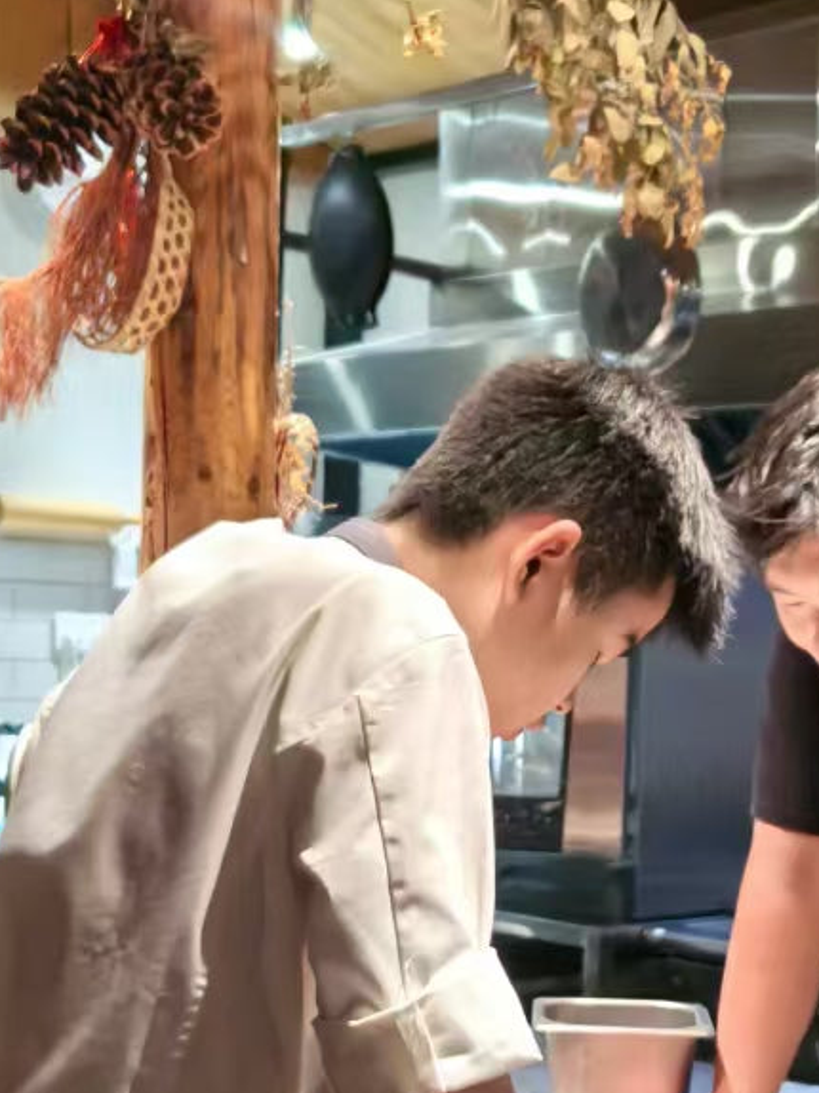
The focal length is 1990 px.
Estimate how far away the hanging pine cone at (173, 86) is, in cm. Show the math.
Edge pixels: (173, 30), (173, 159)
Actual span ≈ 15.0 cm
Apparent span = 159 - 30 = 129 px
Depth = focal length * actual span / apparent span = 1990 * 15.0 / 129 = 231.4 cm
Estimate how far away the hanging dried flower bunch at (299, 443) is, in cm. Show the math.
Edge pixels: (289, 362), (294, 527)
Actual span ≈ 21.5 cm
Apparent span = sqrt((294 - 289)^2 + (527 - 362)^2) = 165 px
Depth = focal length * actual span / apparent span = 1990 * 21.5 / 165 = 259.3 cm
